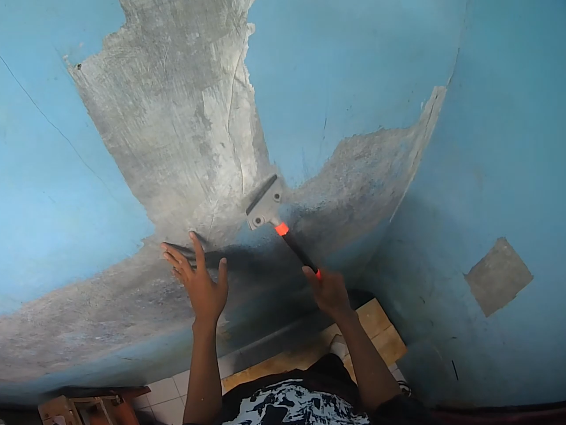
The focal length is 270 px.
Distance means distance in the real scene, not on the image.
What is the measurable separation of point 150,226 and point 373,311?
151.6 cm

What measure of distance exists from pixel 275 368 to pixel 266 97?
1.400m

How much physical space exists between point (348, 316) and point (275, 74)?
0.471 meters

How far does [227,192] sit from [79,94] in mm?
315

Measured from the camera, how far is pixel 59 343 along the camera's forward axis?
574mm

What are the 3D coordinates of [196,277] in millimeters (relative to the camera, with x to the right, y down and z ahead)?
(-171, 130, 514)

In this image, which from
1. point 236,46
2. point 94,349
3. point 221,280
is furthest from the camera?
point 94,349

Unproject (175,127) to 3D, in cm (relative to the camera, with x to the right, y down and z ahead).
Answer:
(-14.2, -11.7, 33.4)

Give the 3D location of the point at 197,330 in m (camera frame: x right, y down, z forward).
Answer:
(-0.160, 0.229, 0.471)

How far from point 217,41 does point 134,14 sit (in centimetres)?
10.6

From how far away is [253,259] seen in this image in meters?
0.772

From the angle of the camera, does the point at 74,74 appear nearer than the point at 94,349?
Yes

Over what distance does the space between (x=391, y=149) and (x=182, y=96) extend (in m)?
0.581

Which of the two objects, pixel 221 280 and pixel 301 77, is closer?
pixel 301 77

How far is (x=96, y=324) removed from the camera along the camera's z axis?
598 millimetres

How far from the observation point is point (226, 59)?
0.973 feet

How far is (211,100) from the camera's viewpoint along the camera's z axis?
332 millimetres

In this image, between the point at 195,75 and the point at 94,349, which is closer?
the point at 195,75

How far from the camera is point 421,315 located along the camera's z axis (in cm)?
124.1

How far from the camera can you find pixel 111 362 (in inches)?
35.09

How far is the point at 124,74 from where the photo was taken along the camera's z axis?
0.783 feet

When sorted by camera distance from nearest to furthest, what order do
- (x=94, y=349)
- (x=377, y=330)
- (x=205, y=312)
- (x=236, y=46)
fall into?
(x=236, y=46)
(x=205, y=312)
(x=94, y=349)
(x=377, y=330)

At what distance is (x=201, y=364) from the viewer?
0.435m
